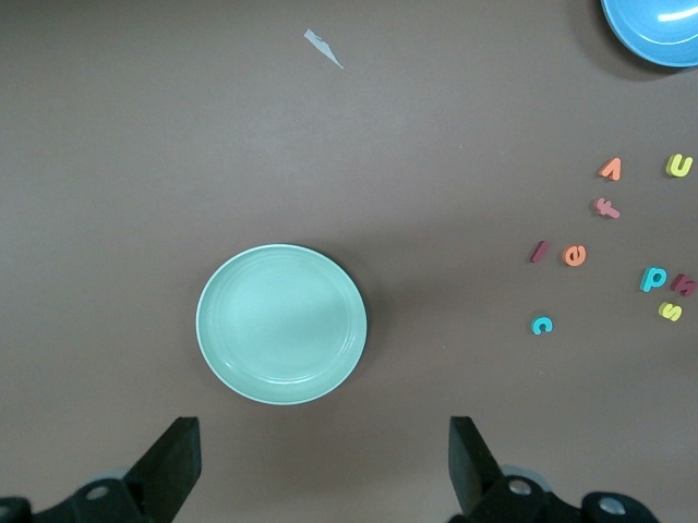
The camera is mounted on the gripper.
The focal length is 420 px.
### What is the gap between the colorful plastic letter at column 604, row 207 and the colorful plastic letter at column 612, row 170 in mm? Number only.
24

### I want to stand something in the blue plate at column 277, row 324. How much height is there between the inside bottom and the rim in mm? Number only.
18

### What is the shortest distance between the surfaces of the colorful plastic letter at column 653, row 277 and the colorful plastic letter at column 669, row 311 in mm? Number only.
26

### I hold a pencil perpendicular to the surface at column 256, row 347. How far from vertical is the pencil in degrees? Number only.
2

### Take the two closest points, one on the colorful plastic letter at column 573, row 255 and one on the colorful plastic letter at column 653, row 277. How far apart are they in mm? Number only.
81

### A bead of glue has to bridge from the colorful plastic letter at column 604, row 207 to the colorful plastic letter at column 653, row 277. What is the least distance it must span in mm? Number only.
79

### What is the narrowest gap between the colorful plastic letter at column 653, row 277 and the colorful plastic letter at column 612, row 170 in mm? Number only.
119

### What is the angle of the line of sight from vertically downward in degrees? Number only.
11

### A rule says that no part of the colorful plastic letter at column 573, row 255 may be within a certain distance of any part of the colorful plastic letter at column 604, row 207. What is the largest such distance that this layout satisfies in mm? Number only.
41

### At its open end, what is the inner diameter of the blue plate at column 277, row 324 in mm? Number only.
187

